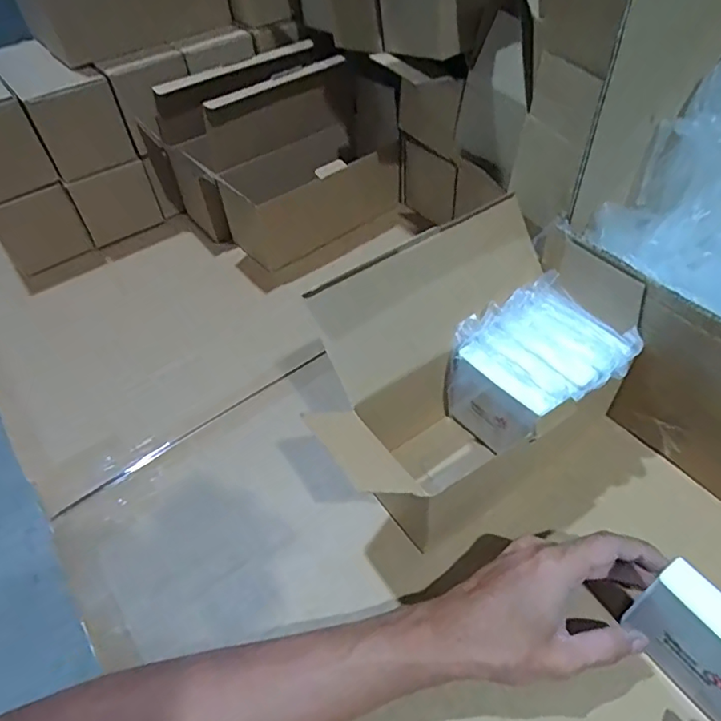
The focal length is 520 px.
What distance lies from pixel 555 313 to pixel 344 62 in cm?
41.1

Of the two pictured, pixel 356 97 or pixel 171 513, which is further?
pixel 356 97

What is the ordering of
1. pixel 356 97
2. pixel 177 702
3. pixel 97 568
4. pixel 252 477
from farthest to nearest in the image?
pixel 356 97 > pixel 252 477 > pixel 97 568 > pixel 177 702

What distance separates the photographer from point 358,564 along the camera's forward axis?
403mm

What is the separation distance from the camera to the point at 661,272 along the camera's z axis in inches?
18.56

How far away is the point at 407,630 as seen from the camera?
32.2 centimetres

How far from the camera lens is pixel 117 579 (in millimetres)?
399

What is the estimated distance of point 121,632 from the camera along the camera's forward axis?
0.377 m

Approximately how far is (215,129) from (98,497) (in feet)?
1.316

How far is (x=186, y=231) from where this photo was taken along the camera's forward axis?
2.283ft

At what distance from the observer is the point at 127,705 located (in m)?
0.284

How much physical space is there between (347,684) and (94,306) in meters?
0.531

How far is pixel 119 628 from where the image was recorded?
379mm

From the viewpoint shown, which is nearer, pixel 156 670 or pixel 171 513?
pixel 156 670

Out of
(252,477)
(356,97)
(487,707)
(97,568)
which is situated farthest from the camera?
(356,97)

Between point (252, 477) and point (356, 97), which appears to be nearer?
point (252, 477)

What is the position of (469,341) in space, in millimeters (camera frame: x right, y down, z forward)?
(87, -15, 417)

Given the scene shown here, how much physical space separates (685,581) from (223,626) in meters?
0.305

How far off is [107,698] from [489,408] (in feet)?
1.034

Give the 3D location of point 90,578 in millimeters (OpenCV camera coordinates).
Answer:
(-206, 166, 399)

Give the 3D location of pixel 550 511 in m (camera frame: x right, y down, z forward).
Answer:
(0.154, 0.122, 0.423)

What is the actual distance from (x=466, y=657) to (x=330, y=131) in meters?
0.625

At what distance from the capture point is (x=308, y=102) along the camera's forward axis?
2.074 ft
